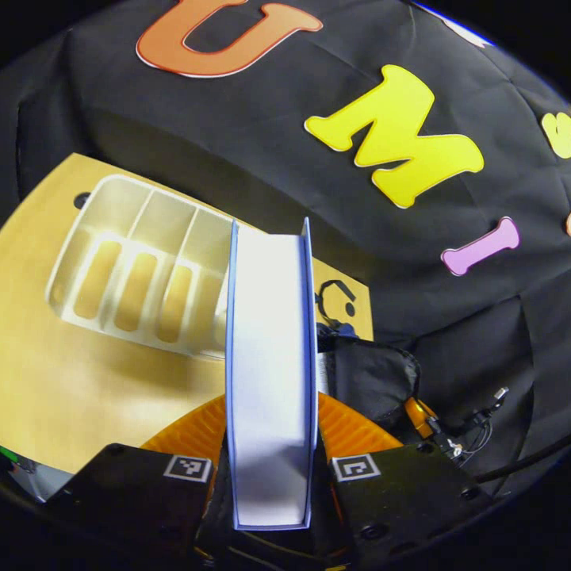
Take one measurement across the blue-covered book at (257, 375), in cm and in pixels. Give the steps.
Real size ≈ 4.0 cm
Opposite edges: (225, 376), (316, 374)
Apparent size = √((316 − 225)² + (376 − 374)²) = 91 px
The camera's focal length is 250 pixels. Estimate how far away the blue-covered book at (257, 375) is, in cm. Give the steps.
Depth = focal length × real size ÷ apparent size = 250 × 4.0 ÷ 91 = 11.0 cm
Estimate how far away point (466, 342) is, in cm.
79.1
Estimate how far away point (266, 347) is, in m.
0.108
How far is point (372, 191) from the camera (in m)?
0.497
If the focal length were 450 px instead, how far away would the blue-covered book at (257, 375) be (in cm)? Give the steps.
Depth = focal length × real size ÷ apparent size = 450 × 4.0 ÷ 91 = 19.8 cm
